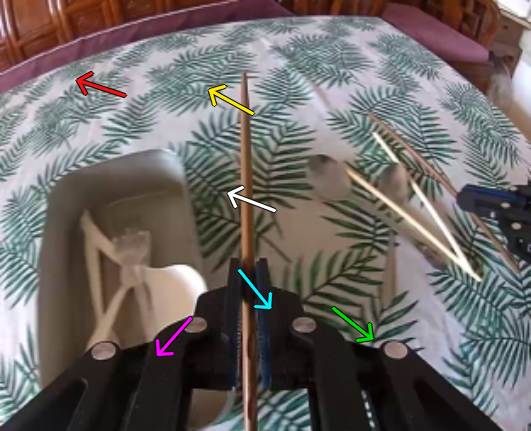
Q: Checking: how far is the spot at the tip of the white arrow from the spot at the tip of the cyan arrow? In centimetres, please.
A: 19.2
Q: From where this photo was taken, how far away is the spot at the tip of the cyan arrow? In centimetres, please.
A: 8.7
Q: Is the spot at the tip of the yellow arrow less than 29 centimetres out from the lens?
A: No
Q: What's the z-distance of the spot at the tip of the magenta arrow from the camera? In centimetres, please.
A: 6.3
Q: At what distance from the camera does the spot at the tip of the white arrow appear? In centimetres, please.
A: 27.0
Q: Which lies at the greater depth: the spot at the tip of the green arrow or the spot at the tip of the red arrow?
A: spot at the tip of the red arrow
